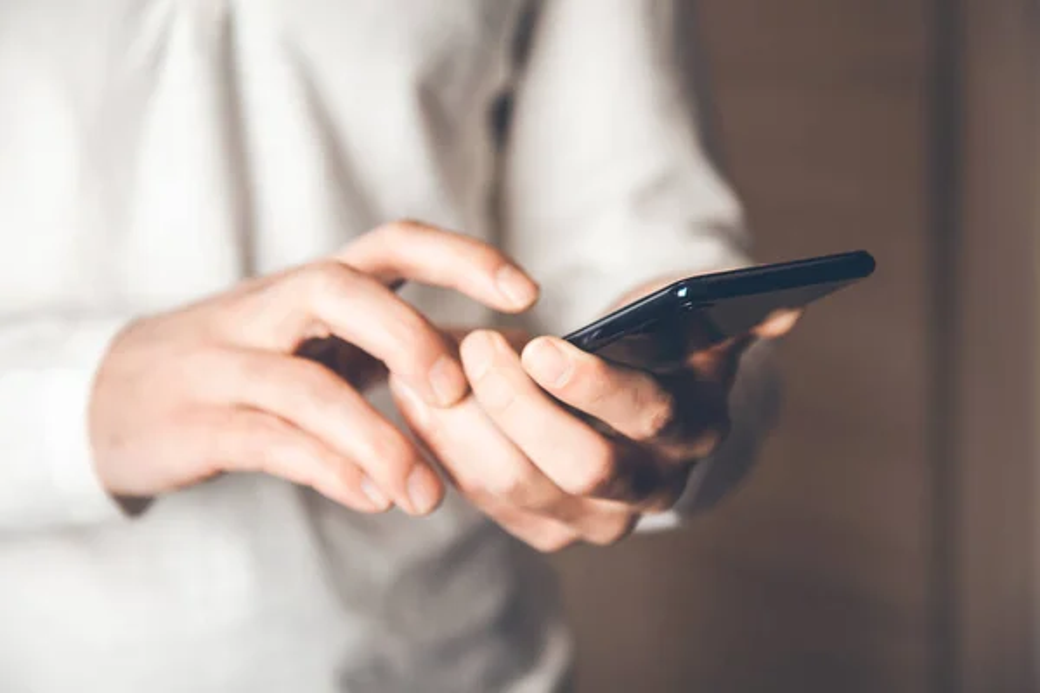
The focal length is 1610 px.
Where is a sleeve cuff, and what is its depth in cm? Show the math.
Position in the image: (75, 428)
Edges: (75, 522), (80, 326)
Span in pixels = √((80 - 75)² + (522 - 326)²) = 196 px
Real span ≈ 7.9 cm
Depth = focal length × real span / span in pixels = 1610 × 7.9 / 196 = 64.9 cm
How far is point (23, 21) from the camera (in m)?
0.69
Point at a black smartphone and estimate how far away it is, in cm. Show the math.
Position in the image: (715, 310)
Edges: (576, 345), (871, 259)
Span in pixels = √((871 - 576)² + (345 - 259)²) = 307 px
Real span ≈ 10.7 cm
Depth = focal length × real span / span in pixels = 1610 × 10.7 / 307 = 56.1 cm
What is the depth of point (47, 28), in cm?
68.7
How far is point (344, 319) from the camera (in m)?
0.59
